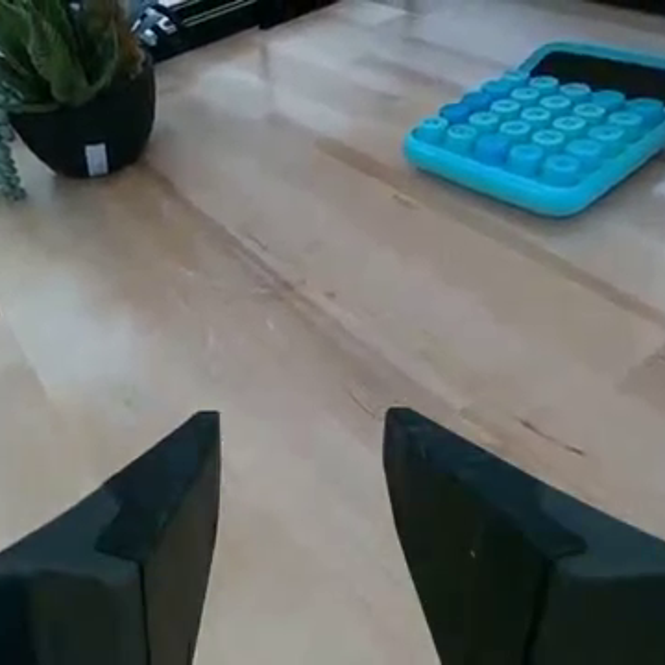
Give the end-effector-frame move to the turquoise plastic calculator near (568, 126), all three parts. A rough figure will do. Right by 151 mm / up by 47 mm / forward by 235 mm
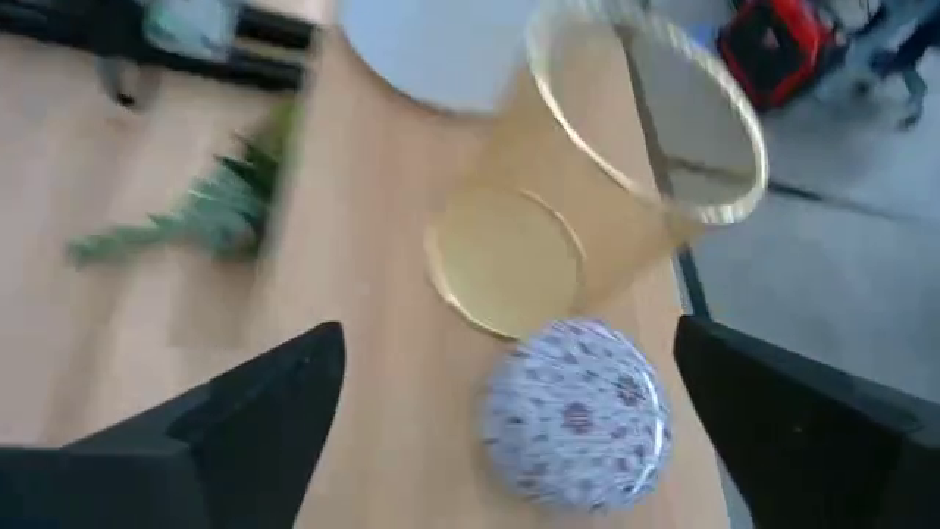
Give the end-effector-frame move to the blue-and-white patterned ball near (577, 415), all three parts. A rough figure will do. Right by 23 mm / down by 40 mm / forward by 26 mm
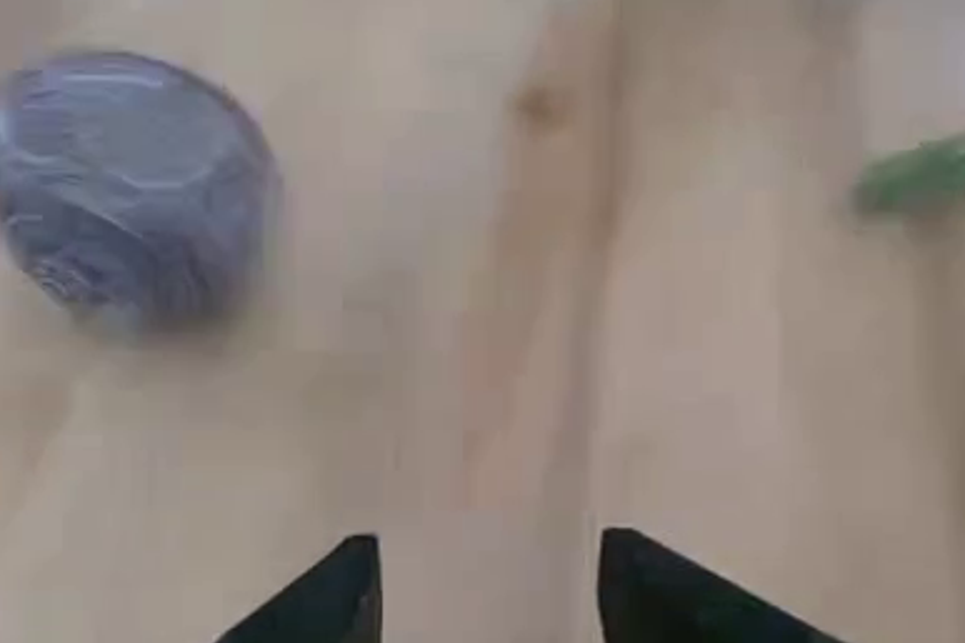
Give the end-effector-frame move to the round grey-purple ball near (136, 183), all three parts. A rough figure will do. Left by 70 mm / up by 46 mm / forward by 81 mm
